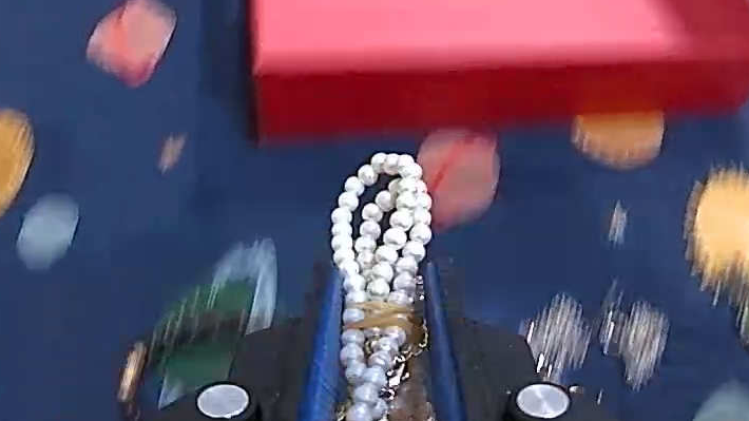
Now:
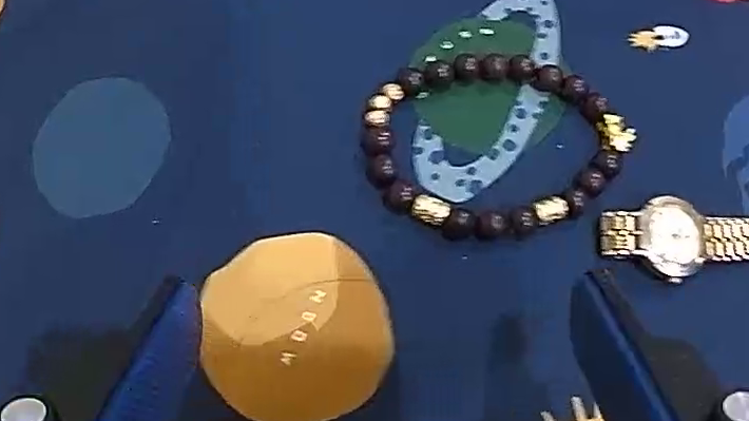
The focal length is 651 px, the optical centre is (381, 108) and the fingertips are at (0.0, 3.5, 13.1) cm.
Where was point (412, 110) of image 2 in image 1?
[156, 367]
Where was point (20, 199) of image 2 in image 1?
out of view
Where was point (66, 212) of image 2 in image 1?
out of view
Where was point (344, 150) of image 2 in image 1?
[106, 403]
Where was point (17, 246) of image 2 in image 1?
out of view
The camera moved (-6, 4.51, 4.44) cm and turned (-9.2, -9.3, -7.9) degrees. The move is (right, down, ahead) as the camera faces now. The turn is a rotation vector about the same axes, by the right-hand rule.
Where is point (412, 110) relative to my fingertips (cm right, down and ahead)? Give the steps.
Match in image 1: (156, 367)
Lens distortion: too large to triangulate
Estimated depth ≈ 17.6 cm
Right of the camera = (x − centre x) × depth ÷ focal length = (412 − 381) × 17.6 ÷ 651 = 0.8 cm
Down from the camera = (y − centre y) × depth ÷ focal length = (110 − 108) × 17.6 ÷ 651 = 0.1 cm
From the fingertips = (right, down, depth) − fingertips = (0.8, 0.1, 17.6) − (0.0, 3.5, 13.1) = (0.8, -3.4, 4.5) cm
Between the fingers? no
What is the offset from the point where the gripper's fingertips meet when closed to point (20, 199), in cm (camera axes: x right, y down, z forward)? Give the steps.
Match in image 1: out of view, so can't triangulate
Estimated depth ≈ 15.5 cm
Right of the camera ≈ -9.7 cm
Down from the camera ≈ 2.5 cm
From the fingertips = (right, down, depth) − fingertips = (-9.7, 2.5, 15.5) − (0.0, 3.5, 13.1) = (-9.7, -1.0, 2.4) cm
Between the fingers? no
